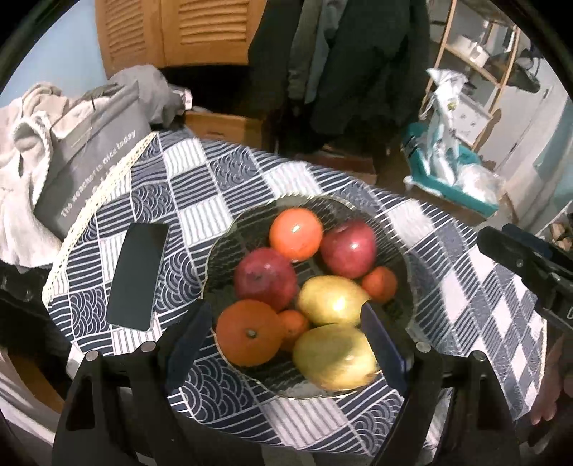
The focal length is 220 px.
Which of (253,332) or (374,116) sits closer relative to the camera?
(253,332)

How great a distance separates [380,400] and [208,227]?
32.3 centimetres

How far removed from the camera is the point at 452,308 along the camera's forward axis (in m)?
0.261

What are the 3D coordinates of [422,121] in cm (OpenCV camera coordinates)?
(43.7, -38.0, 51.9)

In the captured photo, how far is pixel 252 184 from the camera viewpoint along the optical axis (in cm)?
33.0

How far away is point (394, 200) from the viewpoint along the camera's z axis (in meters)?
0.325

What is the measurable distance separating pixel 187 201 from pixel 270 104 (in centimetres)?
37.1

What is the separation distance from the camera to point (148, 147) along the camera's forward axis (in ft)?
1.122

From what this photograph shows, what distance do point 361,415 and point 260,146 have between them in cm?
80.6

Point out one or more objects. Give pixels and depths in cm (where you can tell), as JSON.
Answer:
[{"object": "black phone", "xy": [138, 274], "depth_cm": 24.5}, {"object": "large orange", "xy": [249, 333], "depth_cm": 16.6}, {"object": "grey bag", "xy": [89, 158]}, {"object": "dark glass bowl", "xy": [247, 229]}]

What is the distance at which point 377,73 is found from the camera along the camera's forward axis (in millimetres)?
390

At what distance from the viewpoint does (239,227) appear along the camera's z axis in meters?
0.295

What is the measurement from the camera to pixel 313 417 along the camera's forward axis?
0.183m

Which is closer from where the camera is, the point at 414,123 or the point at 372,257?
the point at 372,257

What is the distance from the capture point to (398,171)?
55.0 cm

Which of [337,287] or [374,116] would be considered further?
[374,116]

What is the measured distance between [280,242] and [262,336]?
0.373 feet

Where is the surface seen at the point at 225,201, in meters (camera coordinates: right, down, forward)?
(-0.090, -0.060, 0.319)
